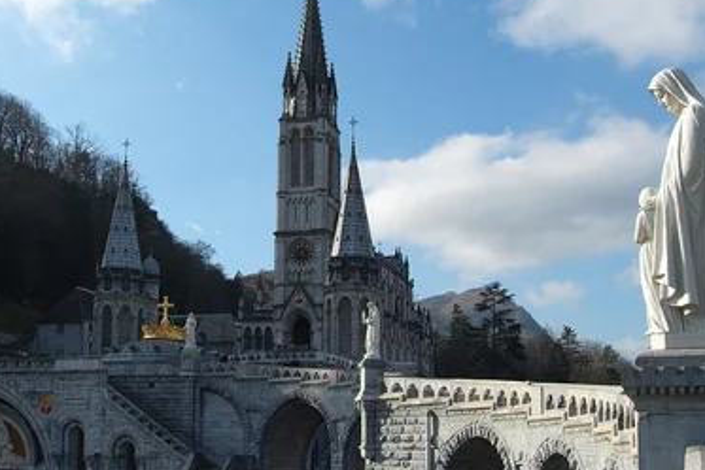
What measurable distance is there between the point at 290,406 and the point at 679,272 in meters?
29.0

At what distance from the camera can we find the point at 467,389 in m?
23.4

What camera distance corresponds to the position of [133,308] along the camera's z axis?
49.9 metres

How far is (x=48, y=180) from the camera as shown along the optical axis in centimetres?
7587

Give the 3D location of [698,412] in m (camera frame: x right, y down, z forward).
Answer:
(2.25, 1.15, 5.98)

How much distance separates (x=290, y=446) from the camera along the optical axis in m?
35.7

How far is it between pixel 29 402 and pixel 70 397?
75.7 inches

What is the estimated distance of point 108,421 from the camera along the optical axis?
35.5 m

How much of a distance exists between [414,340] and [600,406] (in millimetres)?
57900

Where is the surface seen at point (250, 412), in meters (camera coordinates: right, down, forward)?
(-3.74, 6.53, 34.63)

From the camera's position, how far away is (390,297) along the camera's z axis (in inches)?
2596

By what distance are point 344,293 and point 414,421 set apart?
29.2 meters

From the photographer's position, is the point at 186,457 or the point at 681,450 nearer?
the point at 681,450

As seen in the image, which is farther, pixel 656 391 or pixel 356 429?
pixel 356 429

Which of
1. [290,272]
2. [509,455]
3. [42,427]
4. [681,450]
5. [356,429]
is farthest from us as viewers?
[290,272]

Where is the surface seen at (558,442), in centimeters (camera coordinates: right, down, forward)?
(401, 404, 1799)

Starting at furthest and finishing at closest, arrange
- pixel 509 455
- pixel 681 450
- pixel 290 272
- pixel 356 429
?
pixel 290 272
pixel 356 429
pixel 509 455
pixel 681 450

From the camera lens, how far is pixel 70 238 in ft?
238

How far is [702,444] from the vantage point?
19.4ft

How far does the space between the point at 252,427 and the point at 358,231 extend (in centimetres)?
2251

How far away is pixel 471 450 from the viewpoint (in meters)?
24.1

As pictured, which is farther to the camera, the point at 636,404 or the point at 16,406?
the point at 16,406

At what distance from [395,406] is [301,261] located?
38101 millimetres
